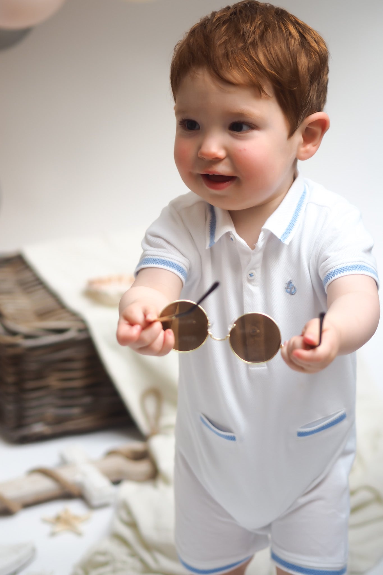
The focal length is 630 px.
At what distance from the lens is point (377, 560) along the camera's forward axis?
0.97 meters

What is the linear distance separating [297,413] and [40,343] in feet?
2.19

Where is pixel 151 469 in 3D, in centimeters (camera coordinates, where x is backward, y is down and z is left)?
(-119, 34, 8)

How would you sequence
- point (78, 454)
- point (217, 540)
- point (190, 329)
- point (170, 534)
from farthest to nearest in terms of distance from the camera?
point (78, 454), point (170, 534), point (217, 540), point (190, 329)

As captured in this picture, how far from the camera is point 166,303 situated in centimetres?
65

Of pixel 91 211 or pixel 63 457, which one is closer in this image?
pixel 63 457

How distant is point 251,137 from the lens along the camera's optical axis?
62 centimetres

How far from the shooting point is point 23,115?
1.73 meters

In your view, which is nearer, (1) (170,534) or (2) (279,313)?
(2) (279,313)

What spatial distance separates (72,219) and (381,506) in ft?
3.57

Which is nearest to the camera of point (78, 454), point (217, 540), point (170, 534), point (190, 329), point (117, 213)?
point (190, 329)

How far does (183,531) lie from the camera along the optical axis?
811mm

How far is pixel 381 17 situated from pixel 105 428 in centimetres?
98

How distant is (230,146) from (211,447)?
0.36m

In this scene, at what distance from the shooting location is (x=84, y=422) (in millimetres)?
1354

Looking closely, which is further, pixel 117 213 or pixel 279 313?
pixel 117 213

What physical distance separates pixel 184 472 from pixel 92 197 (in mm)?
1036

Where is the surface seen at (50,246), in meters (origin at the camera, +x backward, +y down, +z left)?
(-1.55, -0.10, 0.34)

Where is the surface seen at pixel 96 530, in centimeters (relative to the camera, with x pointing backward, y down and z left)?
(-107, 41, 16)

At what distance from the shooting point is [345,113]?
1.13 metres

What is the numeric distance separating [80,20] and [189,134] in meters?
1.05

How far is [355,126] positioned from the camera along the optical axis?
1124mm

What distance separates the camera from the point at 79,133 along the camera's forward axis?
167 cm
